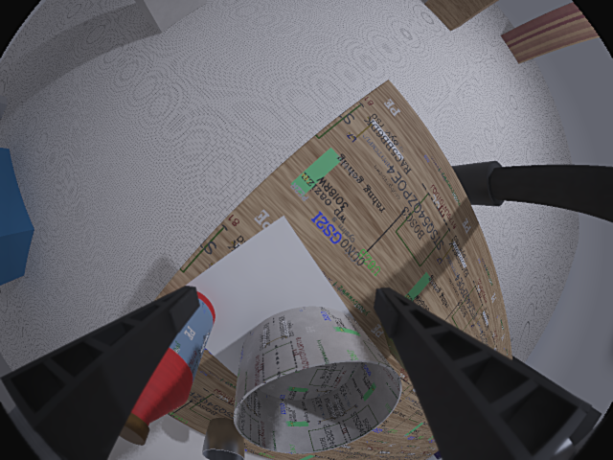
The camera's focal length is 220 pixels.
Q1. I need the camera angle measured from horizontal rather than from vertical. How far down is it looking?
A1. ~77 degrees.

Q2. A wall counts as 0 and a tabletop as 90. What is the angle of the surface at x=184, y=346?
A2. ~0 degrees.

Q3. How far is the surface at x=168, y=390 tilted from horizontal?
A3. ~60 degrees.

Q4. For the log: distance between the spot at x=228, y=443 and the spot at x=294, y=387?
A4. ~17 cm.

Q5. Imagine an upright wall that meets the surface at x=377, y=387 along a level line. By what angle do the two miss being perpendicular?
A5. ~90 degrees.

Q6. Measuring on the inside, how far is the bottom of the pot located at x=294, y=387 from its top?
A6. ~11 cm.

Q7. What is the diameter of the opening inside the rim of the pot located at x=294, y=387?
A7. ~19 cm.

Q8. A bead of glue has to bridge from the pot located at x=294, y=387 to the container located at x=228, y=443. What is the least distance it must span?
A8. ~11 cm.

